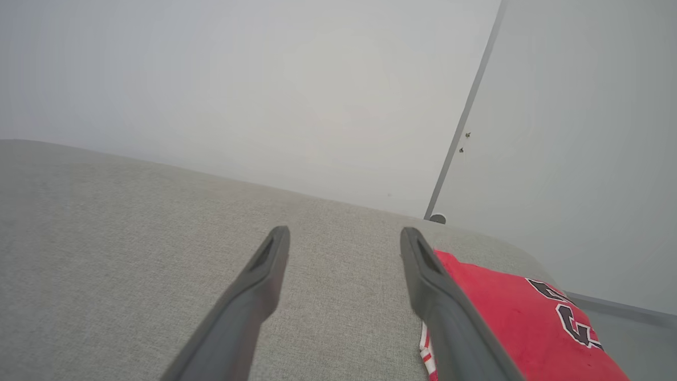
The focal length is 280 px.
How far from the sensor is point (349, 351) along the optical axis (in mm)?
236

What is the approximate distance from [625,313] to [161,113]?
1.54m

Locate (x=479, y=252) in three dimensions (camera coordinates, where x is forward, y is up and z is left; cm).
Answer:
(42.5, -9.6, -21.8)

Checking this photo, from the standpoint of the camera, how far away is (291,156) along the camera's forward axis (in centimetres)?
68.2

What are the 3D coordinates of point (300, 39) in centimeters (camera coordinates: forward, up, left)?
(57.8, 30.1, 7.6)

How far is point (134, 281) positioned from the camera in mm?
261

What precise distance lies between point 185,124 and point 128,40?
0.661 ft

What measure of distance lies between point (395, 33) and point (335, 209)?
364mm

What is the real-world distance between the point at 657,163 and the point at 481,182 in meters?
0.43

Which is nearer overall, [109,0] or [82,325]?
[82,325]

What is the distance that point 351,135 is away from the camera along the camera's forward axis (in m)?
0.65

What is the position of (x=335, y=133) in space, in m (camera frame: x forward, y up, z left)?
(0.647, 0.129, 0.007)

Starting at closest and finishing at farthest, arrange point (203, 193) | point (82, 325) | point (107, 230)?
point (82, 325) < point (107, 230) < point (203, 193)

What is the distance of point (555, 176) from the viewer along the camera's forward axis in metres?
0.69

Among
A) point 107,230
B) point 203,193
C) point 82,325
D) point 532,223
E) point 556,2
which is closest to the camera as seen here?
point 82,325

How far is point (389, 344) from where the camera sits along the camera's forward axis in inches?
9.78

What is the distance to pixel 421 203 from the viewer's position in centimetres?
68.9

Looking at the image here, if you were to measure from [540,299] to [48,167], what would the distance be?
0.71 m

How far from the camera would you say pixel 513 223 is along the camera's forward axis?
74.7 cm

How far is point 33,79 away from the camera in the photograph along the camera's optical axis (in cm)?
68.8

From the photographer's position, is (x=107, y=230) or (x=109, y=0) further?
(x=109, y=0)

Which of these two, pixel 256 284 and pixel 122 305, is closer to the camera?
pixel 256 284

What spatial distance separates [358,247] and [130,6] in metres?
0.68
